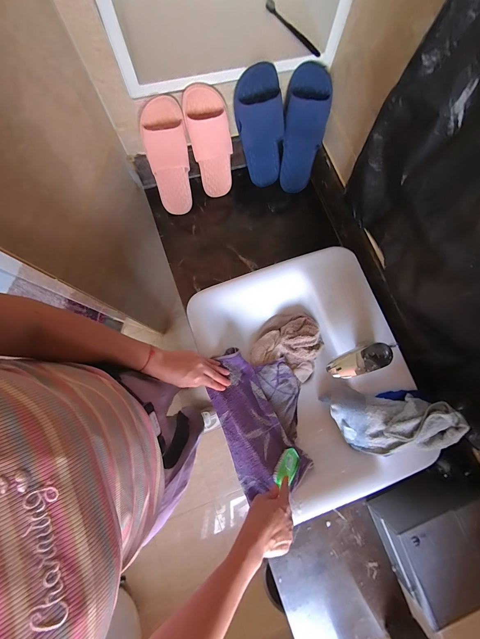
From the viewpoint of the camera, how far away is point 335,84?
1.997ft

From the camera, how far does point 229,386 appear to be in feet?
1.920

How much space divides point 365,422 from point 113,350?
50.4 cm

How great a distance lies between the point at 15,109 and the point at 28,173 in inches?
3.25

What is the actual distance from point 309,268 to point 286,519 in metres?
0.505

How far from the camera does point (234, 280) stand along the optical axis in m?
0.638

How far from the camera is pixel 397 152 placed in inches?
17.77

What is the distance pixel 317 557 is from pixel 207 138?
99.7cm

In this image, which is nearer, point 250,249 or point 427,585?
point 427,585

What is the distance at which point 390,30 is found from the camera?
1.551ft

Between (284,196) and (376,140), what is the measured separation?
0.378m

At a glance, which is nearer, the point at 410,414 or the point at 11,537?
the point at 11,537

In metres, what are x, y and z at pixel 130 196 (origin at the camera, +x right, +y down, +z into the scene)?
(-0.312, -0.351, 0.762)

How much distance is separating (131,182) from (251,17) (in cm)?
51.9

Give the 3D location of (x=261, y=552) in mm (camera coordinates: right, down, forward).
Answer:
(33, 355, 406)

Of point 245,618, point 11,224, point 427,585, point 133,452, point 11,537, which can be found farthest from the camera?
point 245,618

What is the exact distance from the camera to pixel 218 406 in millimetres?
576

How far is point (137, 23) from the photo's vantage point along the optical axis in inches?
24.58

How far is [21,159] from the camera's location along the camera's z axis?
0.409 meters

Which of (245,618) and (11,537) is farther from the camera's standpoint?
(245,618)

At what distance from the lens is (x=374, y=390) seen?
582 millimetres

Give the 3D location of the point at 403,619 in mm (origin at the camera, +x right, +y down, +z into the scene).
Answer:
(356, 655, 582)

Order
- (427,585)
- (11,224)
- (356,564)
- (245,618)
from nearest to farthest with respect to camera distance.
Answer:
(11,224), (427,585), (356,564), (245,618)
